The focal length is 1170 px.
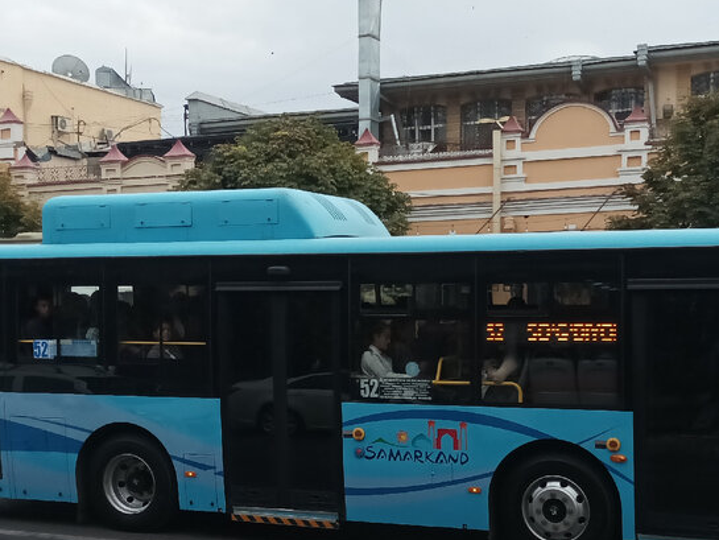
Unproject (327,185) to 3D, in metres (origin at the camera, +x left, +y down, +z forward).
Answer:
(0.72, -1.95, 28.06)

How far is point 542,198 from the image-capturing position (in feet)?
102

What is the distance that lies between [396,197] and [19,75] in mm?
23295

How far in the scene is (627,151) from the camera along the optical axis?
3060cm

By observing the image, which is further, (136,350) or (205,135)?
(205,135)

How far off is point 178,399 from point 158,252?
137cm

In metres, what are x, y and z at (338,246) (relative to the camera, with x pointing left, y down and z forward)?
(0.18, -0.20, 10.41)

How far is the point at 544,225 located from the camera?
31008mm

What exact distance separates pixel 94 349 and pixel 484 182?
855 inches

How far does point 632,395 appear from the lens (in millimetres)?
9188

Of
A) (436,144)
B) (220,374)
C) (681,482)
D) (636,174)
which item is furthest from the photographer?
(436,144)

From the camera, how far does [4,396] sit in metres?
11.7

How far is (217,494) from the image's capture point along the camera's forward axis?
419 inches

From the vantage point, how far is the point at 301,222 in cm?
1084

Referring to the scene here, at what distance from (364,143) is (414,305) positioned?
23.3 meters

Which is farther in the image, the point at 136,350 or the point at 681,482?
the point at 136,350

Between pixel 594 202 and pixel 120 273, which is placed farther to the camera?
pixel 594 202

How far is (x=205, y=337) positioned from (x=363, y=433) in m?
1.77

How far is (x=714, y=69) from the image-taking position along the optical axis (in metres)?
34.5

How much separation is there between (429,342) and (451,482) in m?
1.20

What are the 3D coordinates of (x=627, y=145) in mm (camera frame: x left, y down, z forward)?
(-6961, -3202, 30628)

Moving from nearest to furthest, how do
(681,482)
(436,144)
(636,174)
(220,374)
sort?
(681,482) < (220,374) < (636,174) < (436,144)

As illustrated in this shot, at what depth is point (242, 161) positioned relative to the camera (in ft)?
93.7
